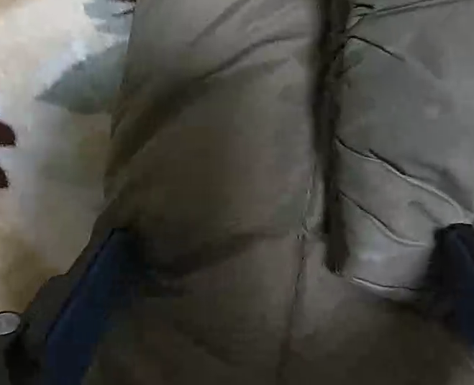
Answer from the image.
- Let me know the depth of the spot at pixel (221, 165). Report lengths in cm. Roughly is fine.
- 11 cm
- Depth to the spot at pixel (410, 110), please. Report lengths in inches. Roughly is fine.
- 4 in
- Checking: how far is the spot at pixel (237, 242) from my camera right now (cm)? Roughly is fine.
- 10 cm
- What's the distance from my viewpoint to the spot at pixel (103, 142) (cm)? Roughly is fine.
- 16 cm
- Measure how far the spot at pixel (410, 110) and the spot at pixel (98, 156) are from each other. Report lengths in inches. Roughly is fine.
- 5 in
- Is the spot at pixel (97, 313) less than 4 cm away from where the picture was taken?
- No
